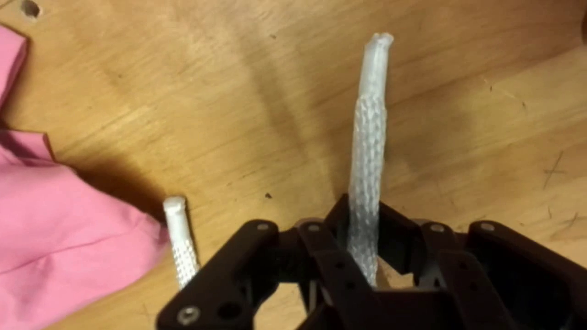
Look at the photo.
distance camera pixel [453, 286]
The camera is 8.8 cm from pixel [453, 286].
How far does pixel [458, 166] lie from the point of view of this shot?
Depth: 20.8 cm.
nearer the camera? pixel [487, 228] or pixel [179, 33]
Pixel [487, 228], it seems.
